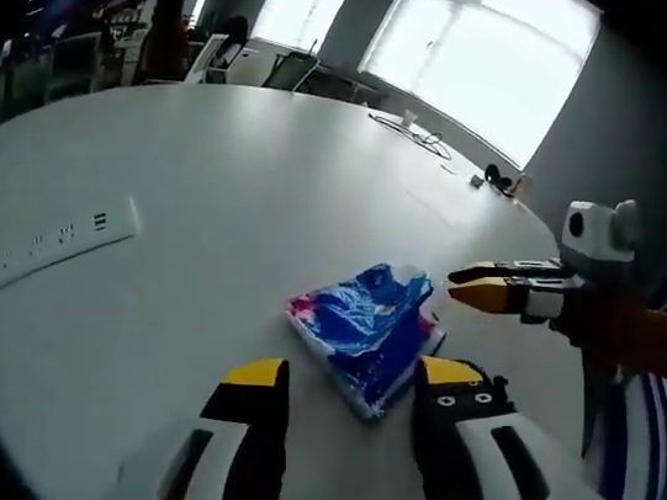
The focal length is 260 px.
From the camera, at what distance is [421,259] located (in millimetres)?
335

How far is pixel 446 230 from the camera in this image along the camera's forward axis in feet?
1.43

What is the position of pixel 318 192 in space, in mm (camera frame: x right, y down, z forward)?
(-21, -80, 358)

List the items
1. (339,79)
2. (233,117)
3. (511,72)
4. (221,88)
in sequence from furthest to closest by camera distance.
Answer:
(339,79), (511,72), (221,88), (233,117)

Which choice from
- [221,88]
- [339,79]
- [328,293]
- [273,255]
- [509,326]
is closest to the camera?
[328,293]

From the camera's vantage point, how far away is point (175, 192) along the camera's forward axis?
248mm

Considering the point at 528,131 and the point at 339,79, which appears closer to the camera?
the point at 528,131

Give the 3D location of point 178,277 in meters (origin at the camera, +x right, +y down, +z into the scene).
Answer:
(-0.127, 0.023, 0.184)

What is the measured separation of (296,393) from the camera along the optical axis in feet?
0.52

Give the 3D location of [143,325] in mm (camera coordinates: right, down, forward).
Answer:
(-137, 54, 144)

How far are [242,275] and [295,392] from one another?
4.19 inches

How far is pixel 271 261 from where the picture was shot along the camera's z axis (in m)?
0.24

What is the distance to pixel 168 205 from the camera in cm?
23.2

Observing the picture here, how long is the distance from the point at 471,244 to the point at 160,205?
495mm

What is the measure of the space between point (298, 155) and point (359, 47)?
241.1cm

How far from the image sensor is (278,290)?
217 mm

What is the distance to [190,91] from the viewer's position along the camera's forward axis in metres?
0.52

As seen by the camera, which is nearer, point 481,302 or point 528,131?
point 481,302

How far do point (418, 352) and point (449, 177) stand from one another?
2.273 ft

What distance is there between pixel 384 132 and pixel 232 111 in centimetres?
55.8

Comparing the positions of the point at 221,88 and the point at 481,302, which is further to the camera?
the point at 221,88

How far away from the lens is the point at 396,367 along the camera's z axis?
0.18m

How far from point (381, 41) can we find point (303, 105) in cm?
200.2
